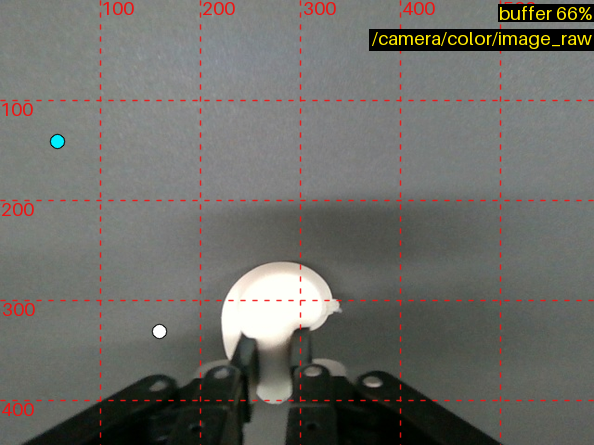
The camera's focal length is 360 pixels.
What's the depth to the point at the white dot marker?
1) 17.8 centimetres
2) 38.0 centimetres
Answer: 1)
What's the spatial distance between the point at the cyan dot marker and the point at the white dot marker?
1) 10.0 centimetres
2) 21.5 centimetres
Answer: 1)
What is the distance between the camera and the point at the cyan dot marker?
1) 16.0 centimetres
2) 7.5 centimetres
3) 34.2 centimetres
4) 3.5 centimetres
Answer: 1)
